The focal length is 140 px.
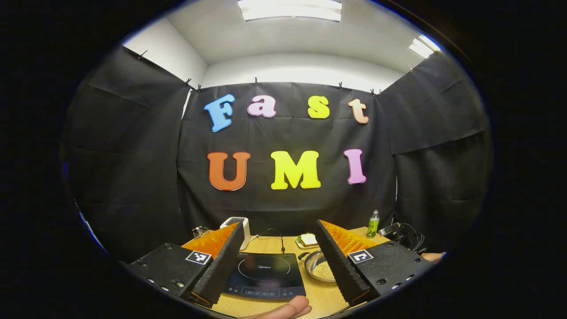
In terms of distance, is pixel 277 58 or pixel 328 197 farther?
pixel 277 58

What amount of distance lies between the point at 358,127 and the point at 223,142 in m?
1.09

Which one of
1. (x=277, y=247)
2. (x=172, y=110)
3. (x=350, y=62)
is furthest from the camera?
(x=350, y=62)

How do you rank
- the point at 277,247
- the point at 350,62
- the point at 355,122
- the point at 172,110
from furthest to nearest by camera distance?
1. the point at 350,62
2. the point at 355,122
3. the point at 172,110
4. the point at 277,247

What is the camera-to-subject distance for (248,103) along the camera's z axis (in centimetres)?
105.4

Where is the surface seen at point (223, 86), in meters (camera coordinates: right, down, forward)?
(-0.559, -0.801, 1.073)

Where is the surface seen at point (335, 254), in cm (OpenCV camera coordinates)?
(4.0, 7.9, 7.9)

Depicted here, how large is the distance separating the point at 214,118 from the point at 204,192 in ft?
2.10

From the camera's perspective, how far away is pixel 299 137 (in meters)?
1.02

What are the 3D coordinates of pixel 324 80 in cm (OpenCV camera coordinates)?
(49.5, -110.0, 137.9)

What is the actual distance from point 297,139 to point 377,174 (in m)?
0.71

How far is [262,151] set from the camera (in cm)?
97.9

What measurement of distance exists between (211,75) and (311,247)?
264.7cm

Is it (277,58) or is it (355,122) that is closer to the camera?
(355,122)

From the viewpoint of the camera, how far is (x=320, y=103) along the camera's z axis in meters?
1.10

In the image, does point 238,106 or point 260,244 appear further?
point 238,106

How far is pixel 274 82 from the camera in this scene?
113.0 centimetres

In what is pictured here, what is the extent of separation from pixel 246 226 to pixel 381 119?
1.46 m

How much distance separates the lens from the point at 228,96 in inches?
41.23

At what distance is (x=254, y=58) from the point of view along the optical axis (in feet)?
5.60

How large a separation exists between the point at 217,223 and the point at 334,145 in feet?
3.51

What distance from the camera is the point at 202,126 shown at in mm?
954

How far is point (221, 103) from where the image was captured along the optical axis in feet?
3.39
